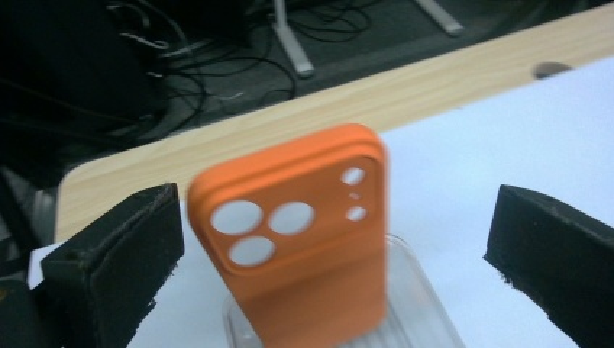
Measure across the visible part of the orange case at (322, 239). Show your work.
Actual span ≈ 7.3 cm
Endpoints: (221, 273), (385, 219)
Span in the image = √((385 − 221)² + (273 − 219)²) = 173 px
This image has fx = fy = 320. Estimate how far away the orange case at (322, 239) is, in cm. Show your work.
Distance from the camera = focal length × actual span ÷ span in the image = 320 × 7.3 ÷ 173 = 13.5 cm
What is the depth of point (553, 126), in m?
0.29
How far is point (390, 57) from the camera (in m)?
1.40
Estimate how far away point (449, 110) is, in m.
0.31
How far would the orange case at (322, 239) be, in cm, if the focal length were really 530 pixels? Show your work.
Distance from the camera = focal length × actual span ÷ span in the image = 530 × 7.3 ÷ 173 = 22.4 cm
